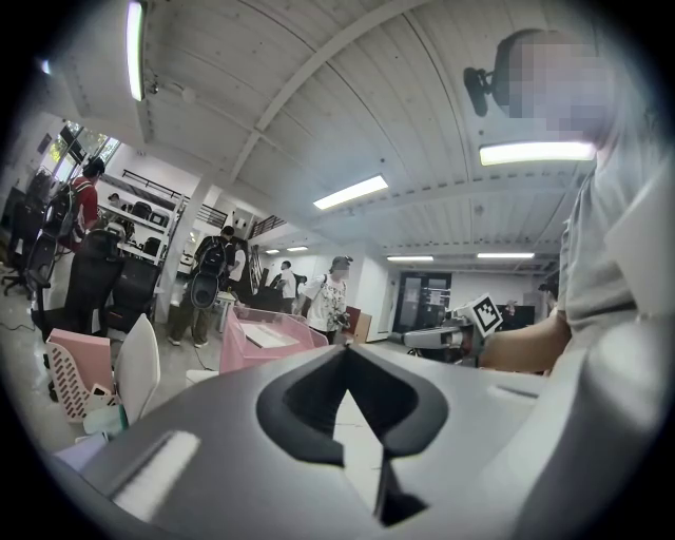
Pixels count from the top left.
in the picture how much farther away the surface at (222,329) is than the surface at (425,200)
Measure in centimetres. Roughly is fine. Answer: 38
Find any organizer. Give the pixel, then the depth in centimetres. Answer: (264,343), 38 centimetres
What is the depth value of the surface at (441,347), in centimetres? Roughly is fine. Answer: 23
